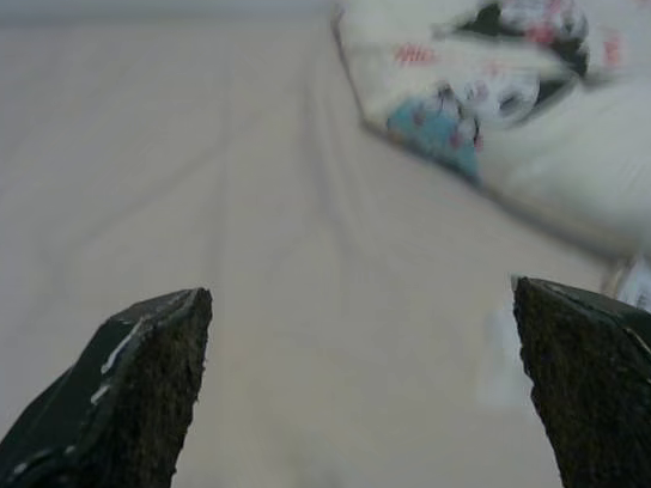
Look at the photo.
1. Give the 3D distance separating pixel (524, 37) and pixel (114, 237). Report lengths in cm.
59.6 centimetres
2. What is the true 3D distance from pixel (551, 426) to pixel (250, 437) in cm?
31.8 centimetres
3. Check: pixel (448, 269) nearer than 100 centimetres to camera?
Yes
